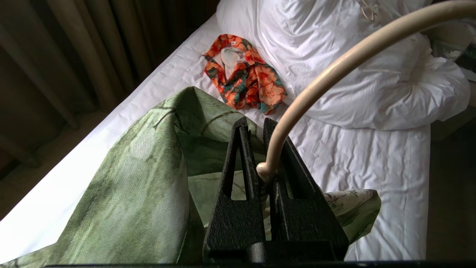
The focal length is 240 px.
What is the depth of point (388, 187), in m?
0.820
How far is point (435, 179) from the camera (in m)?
1.657
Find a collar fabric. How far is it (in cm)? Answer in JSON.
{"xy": [245, 78], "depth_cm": 93.1}
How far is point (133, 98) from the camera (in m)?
0.968
